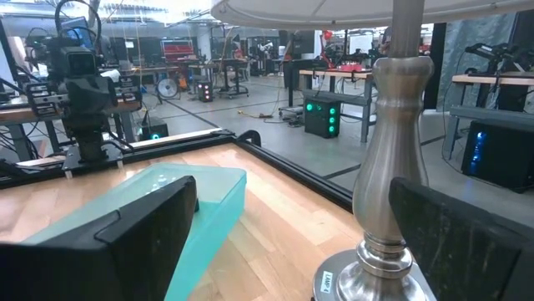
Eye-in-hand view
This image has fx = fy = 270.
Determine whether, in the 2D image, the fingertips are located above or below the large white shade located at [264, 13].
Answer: Below.
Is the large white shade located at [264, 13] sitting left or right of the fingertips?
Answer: Left.
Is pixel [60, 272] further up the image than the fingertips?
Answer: No.
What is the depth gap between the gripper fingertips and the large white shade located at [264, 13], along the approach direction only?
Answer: Roughly 170 millimeters.
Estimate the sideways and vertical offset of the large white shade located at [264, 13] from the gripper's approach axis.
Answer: 14 millimeters to the left, 86 millimeters up.
